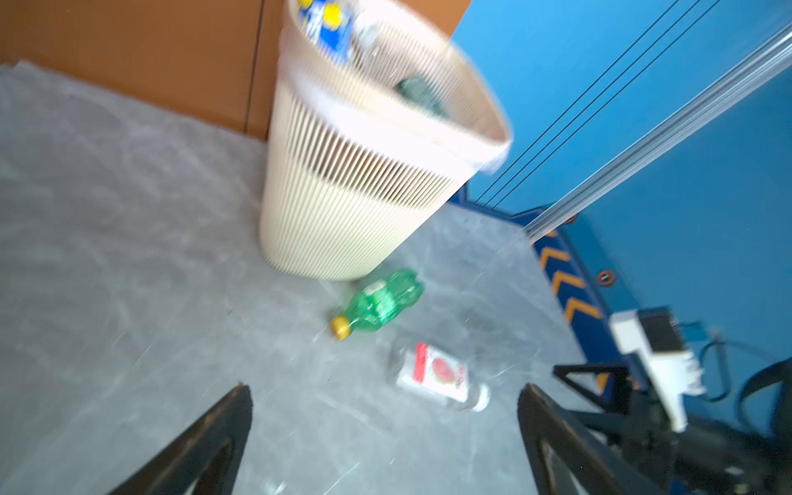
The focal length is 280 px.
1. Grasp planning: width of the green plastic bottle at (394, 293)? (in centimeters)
5.8 centimeters or so.
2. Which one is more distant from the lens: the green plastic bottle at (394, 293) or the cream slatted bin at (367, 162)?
The green plastic bottle lies farther out.
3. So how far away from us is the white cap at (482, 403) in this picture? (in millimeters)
That's 422 millimeters.
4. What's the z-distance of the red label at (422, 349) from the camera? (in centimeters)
Close to 41.1 centimeters.
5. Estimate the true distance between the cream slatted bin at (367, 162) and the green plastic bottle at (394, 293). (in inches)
9.0 inches
